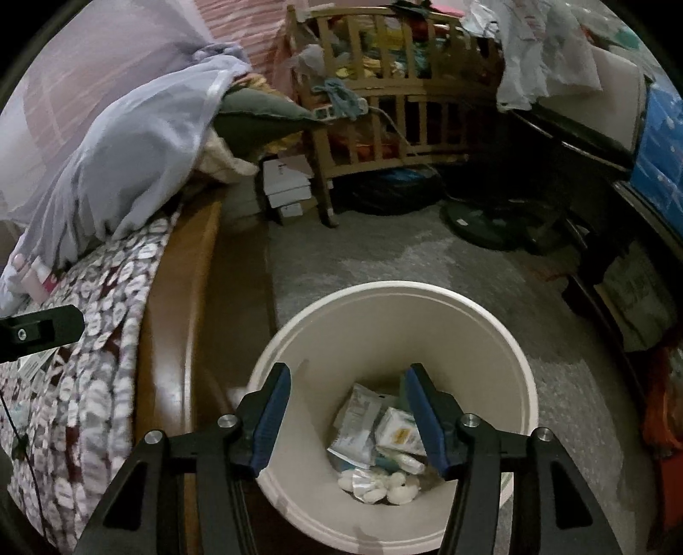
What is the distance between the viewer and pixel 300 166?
98.1 cm

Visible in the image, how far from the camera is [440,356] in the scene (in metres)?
0.317

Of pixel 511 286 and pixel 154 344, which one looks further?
pixel 511 286

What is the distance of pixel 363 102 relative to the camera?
632 mm

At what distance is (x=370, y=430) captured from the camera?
1.174 ft

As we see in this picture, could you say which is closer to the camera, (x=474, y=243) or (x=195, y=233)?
(x=195, y=233)

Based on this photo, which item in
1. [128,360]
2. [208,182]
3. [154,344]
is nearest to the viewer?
[128,360]

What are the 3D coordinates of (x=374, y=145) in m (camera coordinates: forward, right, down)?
(0.792, 0.107, -0.544)

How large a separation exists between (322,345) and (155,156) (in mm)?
317

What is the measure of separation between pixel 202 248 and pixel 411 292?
22.8cm

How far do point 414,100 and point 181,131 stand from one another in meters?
0.773

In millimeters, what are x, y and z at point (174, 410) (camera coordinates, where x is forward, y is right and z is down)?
(133, -108, 69)

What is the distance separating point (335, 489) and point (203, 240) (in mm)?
360

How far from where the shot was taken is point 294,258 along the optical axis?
89.5 cm

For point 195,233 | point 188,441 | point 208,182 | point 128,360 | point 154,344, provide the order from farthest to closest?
point 208,182 > point 195,233 > point 154,344 > point 128,360 > point 188,441

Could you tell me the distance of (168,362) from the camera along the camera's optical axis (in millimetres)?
157

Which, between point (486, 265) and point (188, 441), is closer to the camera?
point (188, 441)

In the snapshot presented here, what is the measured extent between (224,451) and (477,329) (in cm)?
25.8

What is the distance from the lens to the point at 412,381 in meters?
0.107

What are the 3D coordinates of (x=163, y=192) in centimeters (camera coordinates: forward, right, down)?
(25.1, -22.5, -13.8)

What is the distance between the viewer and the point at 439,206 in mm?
1011

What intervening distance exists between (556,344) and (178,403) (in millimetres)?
828

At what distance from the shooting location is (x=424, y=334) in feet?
1.013
